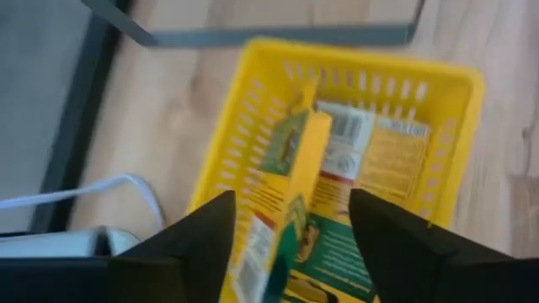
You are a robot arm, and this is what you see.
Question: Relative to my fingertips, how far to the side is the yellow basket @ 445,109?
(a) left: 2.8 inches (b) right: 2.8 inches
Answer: (b) right: 2.8 inches

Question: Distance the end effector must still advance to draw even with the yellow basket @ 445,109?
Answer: 1.1 inches.

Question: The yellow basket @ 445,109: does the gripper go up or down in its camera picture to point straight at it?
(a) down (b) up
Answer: (b) up

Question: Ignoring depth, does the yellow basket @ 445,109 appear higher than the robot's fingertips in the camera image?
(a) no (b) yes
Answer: (b) yes

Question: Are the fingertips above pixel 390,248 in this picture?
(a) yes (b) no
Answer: (a) yes

